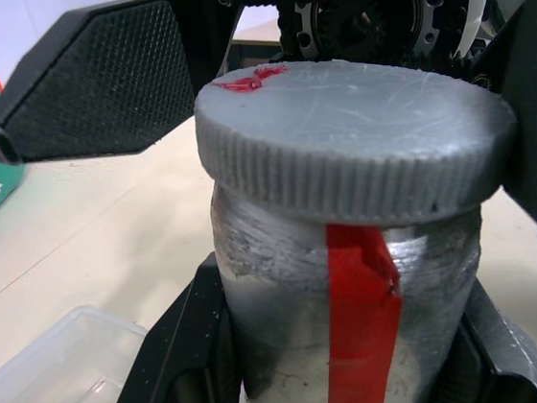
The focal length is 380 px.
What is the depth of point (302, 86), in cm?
6.3
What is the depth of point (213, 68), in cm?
9.0
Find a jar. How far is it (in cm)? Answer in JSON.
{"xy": [347, 317], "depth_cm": 5.5}
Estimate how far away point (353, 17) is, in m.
0.105
